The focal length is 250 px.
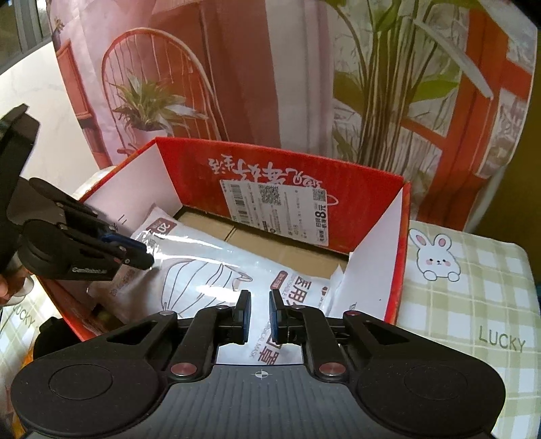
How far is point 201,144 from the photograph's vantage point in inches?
10.63

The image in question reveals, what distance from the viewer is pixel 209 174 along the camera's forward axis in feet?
0.974

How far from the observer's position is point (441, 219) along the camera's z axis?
368 mm

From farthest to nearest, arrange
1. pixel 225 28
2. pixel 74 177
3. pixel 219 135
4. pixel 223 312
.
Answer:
pixel 74 177
pixel 219 135
pixel 225 28
pixel 223 312

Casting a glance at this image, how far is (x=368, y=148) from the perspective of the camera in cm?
38.4

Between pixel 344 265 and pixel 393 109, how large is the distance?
0.815ft

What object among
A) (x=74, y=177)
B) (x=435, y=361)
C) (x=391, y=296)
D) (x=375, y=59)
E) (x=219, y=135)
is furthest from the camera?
(x=74, y=177)

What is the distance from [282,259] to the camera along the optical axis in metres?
0.299

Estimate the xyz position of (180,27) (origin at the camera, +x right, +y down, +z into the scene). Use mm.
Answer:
(-135, -359, 304)

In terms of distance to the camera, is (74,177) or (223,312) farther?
(74,177)

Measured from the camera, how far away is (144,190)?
30.4 cm

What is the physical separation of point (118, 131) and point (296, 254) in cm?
66.4

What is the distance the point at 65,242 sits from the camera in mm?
140

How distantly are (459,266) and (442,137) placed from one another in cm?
18.9

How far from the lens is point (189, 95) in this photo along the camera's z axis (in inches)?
16.25

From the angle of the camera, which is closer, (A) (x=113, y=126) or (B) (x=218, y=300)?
(B) (x=218, y=300)

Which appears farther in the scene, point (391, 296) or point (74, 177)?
point (74, 177)

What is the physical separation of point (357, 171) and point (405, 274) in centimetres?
15.2

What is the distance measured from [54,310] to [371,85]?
57.6cm

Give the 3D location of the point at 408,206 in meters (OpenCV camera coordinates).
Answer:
(0.114, -0.023, 0.168)

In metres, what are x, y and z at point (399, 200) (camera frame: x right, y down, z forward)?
(0.116, -0.030, 0.186)

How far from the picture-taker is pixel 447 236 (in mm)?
303

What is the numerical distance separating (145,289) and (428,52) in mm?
453
